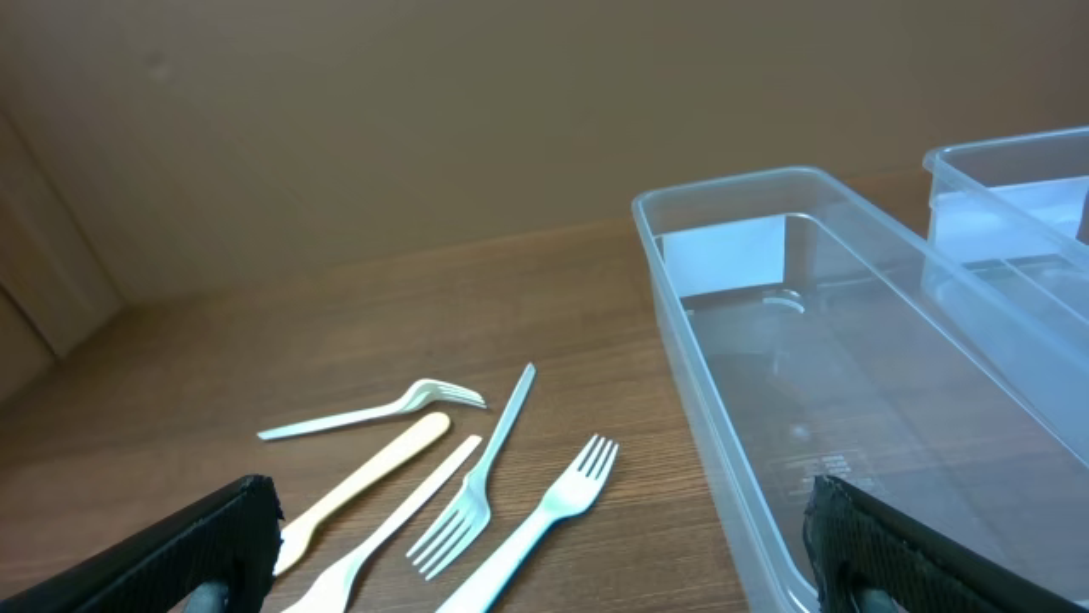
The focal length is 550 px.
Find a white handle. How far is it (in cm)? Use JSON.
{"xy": [429, 428], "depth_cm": 36.9}
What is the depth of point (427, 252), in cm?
62.7
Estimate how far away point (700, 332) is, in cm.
40.7
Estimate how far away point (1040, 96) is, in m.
0.55
